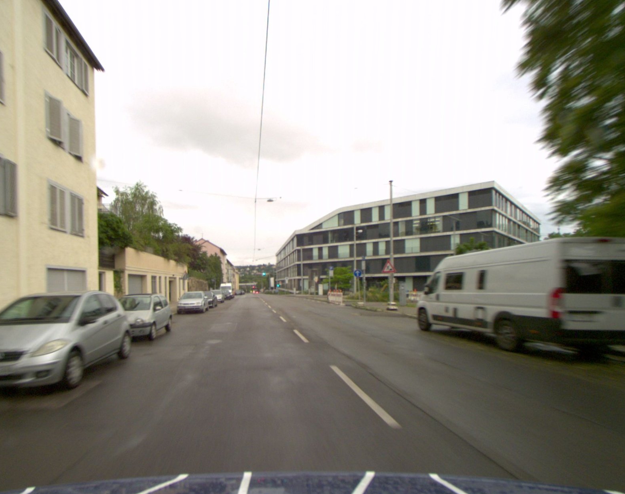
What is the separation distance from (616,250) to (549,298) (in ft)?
4.90

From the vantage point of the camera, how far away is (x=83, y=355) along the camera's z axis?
5348mm

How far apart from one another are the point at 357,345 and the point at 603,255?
16.2 feet

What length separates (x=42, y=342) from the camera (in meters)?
4.74

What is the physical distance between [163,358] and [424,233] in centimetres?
7057

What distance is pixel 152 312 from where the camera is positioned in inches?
414

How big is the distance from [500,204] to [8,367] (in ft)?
248

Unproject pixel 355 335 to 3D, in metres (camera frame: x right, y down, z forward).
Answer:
(1.06, 2.39, 9.80)

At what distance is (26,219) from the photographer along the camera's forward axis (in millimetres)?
11270

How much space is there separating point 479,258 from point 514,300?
1.69 metres

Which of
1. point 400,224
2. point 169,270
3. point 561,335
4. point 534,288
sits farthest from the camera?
point 400,224

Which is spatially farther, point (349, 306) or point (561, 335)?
point (349, 306)

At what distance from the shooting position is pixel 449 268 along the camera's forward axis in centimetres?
1187

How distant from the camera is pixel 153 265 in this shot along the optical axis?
26.9 m

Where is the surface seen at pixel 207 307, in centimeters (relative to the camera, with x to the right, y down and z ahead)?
(-733, 419, 2393)

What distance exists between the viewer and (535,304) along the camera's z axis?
8311 millimetres

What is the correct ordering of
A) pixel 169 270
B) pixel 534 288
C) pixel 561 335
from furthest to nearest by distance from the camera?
pixel 169 270, pixel 534 288, pixel 561 335

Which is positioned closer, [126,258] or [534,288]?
[534,288]

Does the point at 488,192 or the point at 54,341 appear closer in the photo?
the point at 54,341

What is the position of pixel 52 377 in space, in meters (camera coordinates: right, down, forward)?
(-3.73, 1.84, 4.45)

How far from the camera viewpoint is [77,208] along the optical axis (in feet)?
49.3

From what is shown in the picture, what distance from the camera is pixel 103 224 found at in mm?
18458

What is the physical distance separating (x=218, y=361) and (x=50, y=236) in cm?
983
